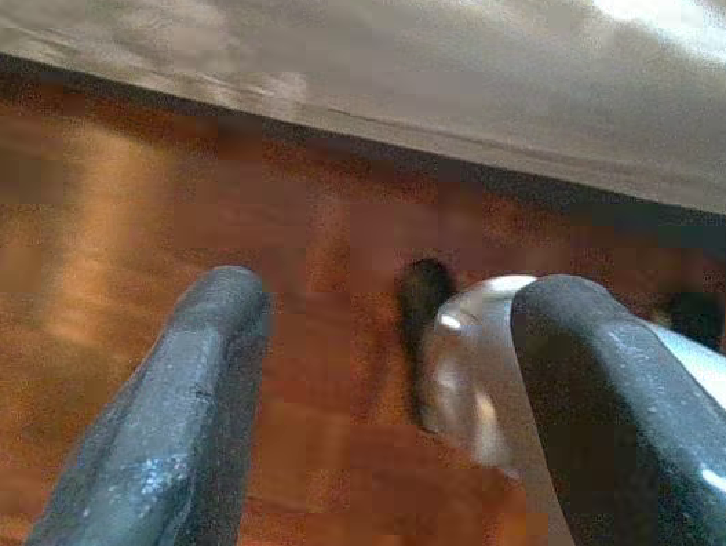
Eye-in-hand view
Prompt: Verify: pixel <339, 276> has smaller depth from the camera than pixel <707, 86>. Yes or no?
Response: No.

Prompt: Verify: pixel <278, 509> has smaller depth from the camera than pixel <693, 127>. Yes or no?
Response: No.

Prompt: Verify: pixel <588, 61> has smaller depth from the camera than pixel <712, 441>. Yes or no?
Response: No.

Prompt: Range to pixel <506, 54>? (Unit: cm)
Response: 26.3 cm.

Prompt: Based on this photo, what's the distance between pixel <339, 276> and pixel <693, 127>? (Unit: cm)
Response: 44.0 cm.

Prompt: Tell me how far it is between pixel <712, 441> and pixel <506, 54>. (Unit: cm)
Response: 23.9 cm.

